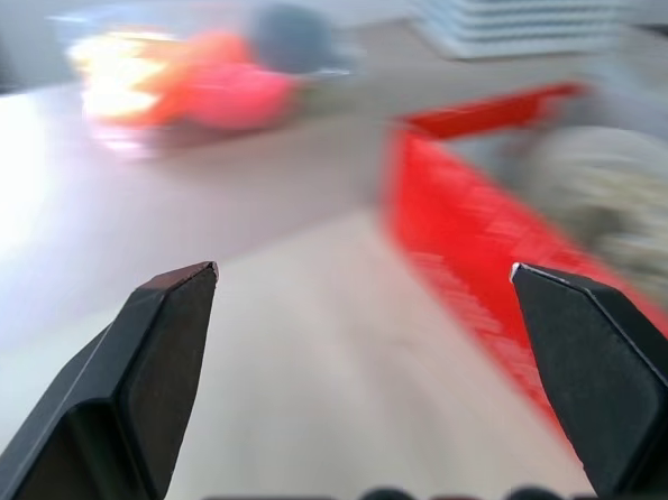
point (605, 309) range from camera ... 2.9 inches
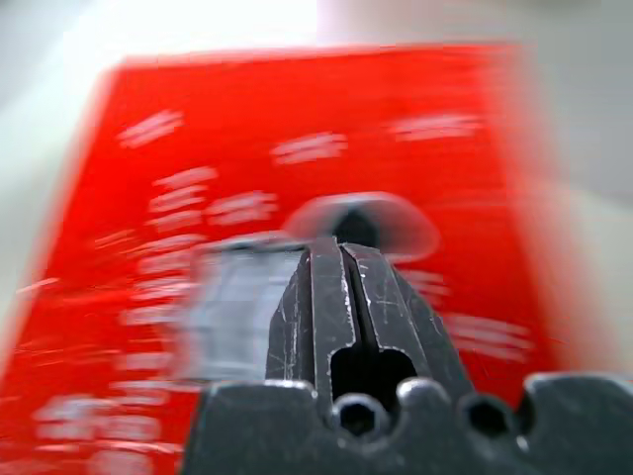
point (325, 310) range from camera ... 2.7 inches
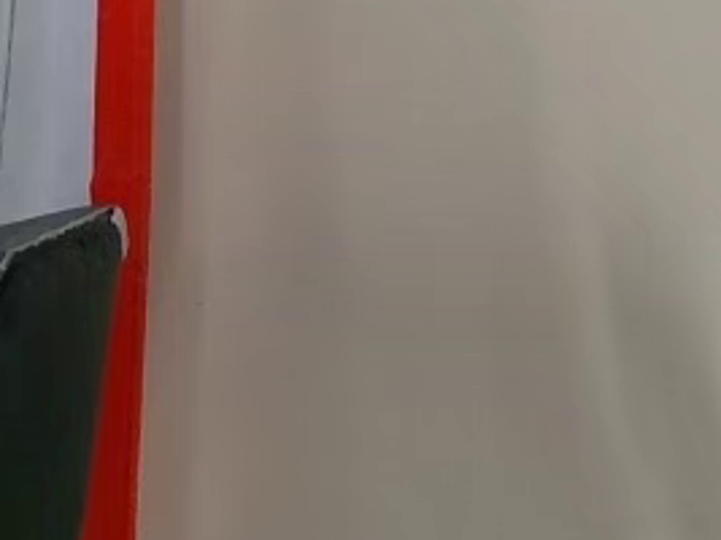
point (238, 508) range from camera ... 5.0 inches
